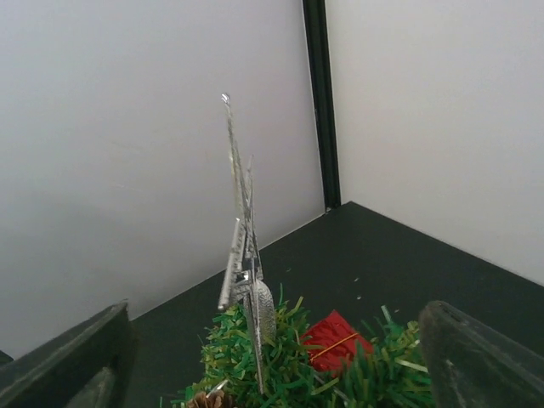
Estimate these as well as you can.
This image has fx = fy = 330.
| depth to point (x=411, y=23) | 48.3 cm |
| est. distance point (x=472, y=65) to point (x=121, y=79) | 49.0 cm |
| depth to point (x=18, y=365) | 6.0 cm |
